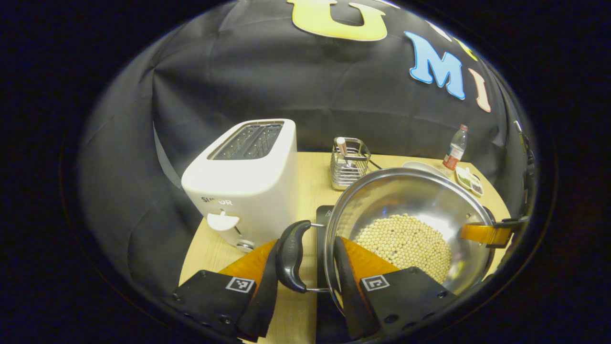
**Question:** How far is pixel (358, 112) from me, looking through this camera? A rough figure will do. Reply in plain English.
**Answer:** 403 millimeters.

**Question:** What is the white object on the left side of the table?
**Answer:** A toaster

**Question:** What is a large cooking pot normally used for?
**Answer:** It is used for cooking food such as soups, stews or pasta on a stove.

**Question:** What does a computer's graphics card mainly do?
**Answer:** It processes and produces the images shown on the screen.

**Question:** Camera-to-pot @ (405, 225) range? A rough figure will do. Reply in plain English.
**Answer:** The depth is 201 millimeters.

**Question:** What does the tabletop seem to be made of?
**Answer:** It seems to be made of light-coloured wood.

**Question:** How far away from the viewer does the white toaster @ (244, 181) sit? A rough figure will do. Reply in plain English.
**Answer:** Around 126 millimeters.

